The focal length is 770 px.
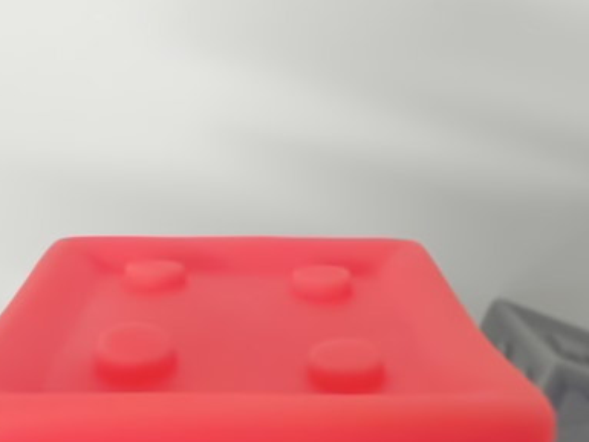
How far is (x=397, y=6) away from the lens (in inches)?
10.15

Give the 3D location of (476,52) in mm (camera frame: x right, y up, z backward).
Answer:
(59, 55, -263)

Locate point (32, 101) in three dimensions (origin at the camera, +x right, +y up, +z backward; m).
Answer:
(-0.087, 0.040, -0.256)

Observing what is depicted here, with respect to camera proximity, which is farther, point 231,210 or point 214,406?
point 231,210

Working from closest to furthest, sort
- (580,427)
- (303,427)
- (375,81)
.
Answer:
(303,427), (580,427), (375,81)

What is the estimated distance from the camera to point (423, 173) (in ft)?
0.89

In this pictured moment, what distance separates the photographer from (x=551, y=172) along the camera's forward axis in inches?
10.81

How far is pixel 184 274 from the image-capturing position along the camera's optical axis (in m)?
0.10

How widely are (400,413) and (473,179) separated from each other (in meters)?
0.21

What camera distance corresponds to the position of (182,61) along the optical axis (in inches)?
10.10

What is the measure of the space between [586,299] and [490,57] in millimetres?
95

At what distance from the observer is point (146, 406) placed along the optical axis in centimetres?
6.7

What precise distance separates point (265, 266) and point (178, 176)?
0.560 ft

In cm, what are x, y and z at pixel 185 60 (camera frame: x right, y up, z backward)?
(-3.6, 5.3, -25.7)

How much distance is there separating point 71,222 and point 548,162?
0.17 m

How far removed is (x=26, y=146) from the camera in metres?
0.26

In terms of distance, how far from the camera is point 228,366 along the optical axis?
0.247 ft

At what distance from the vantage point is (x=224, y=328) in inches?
3.29

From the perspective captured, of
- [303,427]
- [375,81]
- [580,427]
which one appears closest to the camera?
[303,427]

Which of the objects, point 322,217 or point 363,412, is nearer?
point 363,412

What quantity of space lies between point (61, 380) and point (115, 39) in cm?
20.0

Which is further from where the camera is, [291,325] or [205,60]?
[205,60]
